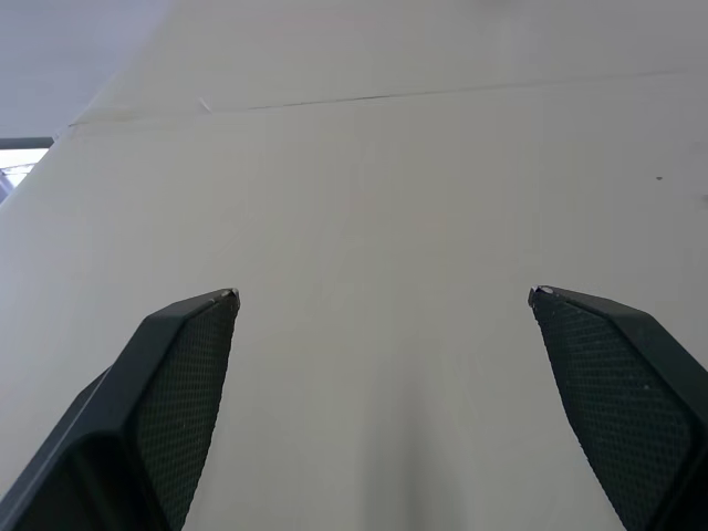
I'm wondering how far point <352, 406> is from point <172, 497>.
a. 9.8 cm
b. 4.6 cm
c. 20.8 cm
a
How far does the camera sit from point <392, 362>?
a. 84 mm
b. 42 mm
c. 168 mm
c
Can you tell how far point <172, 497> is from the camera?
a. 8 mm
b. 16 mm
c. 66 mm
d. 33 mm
c
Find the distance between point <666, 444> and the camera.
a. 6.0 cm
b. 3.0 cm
a
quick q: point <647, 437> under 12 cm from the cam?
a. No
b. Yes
b
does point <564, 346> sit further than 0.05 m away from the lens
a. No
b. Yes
b
